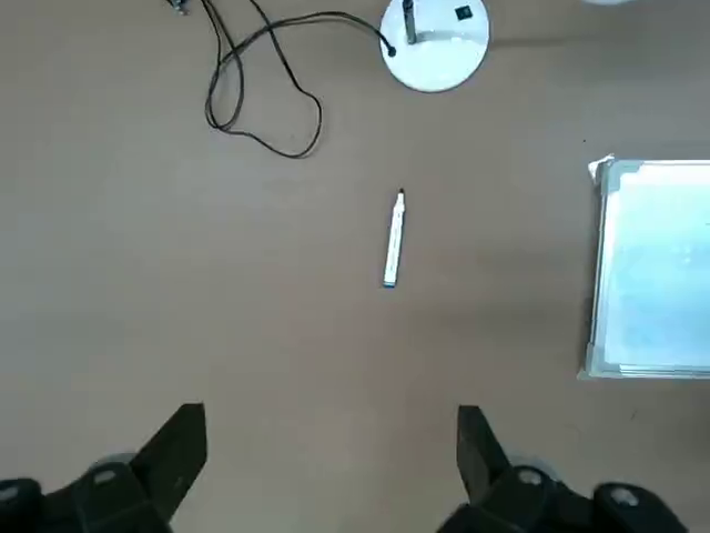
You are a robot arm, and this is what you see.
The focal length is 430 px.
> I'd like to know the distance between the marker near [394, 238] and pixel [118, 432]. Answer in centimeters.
53.4cm
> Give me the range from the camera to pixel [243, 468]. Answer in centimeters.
67.0cm
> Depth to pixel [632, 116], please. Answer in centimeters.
55.7cm
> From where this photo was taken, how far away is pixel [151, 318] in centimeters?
64.8cm
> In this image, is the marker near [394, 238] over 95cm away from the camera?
no
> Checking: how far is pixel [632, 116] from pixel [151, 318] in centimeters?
73.0cm
